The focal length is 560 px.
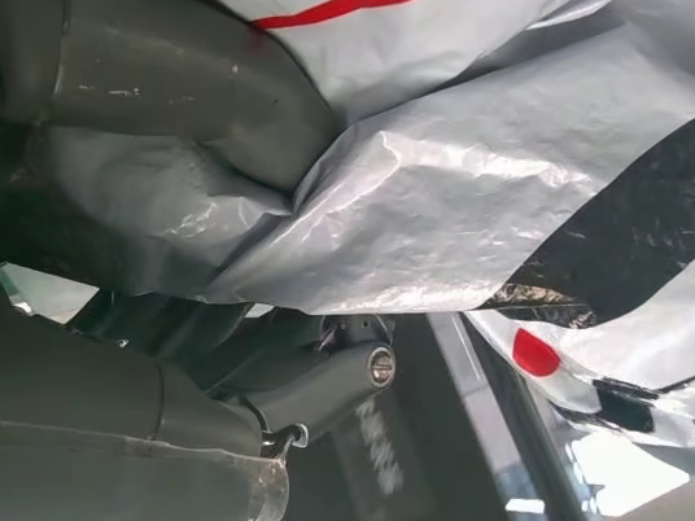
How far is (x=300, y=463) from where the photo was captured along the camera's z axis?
320 mm

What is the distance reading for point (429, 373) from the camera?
0.357 metres

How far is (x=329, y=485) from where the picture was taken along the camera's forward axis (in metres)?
0.318

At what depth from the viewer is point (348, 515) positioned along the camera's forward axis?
1.028ft

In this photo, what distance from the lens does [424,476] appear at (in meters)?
0.330
